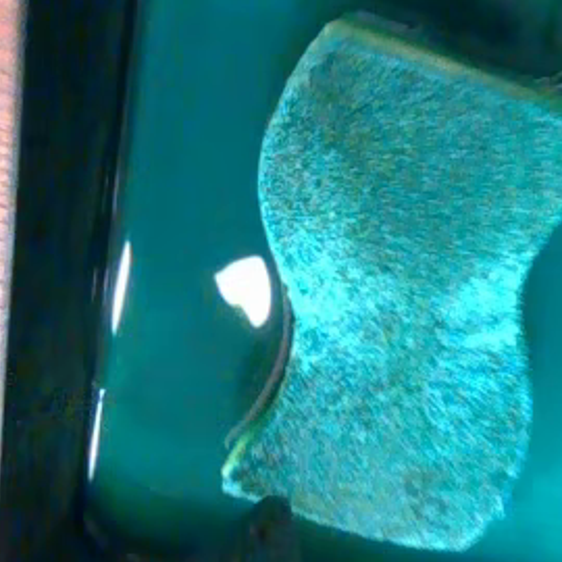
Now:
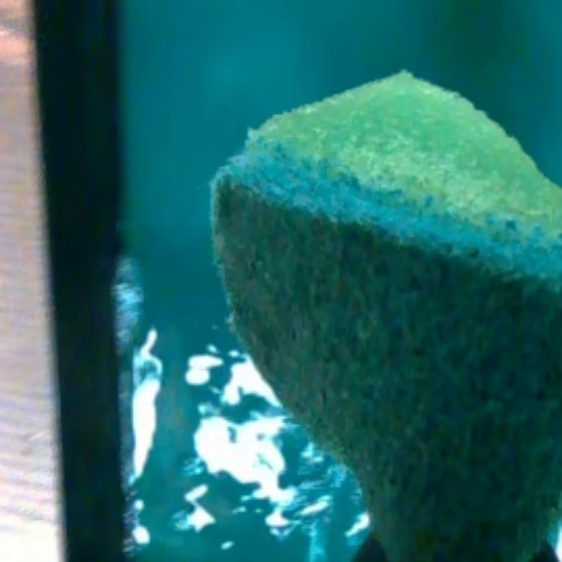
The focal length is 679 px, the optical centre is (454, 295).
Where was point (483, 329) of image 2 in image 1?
moved
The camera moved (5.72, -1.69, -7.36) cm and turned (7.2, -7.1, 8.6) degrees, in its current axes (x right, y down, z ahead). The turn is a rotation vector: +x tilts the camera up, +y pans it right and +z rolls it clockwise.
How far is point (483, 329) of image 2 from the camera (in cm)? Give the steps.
Same point in image 1: it moved, so can't triangulate
Estimated depth ≈ 6.4 cm
